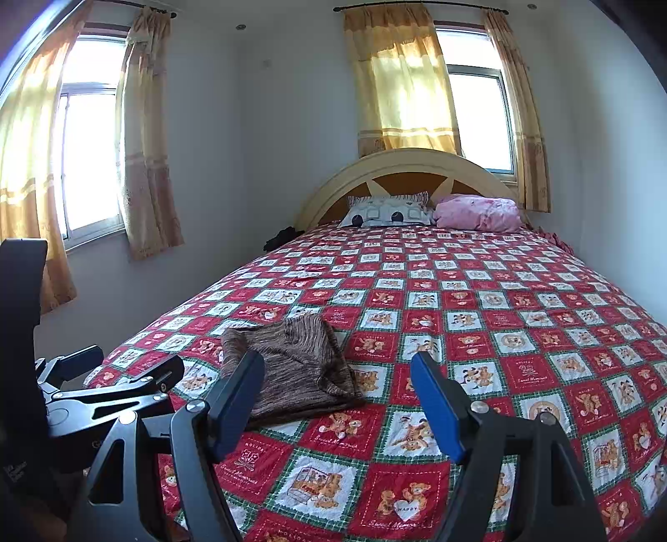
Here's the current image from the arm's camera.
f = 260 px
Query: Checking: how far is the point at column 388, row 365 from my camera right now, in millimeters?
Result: 411 millimeters
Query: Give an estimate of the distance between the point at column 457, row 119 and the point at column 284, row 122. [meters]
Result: 1.43 meters
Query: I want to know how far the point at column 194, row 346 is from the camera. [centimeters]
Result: 50 centimeters
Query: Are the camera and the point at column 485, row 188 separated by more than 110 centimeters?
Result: Yes
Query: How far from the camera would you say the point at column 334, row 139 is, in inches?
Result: 71 inches
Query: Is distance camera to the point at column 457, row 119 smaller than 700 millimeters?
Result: No
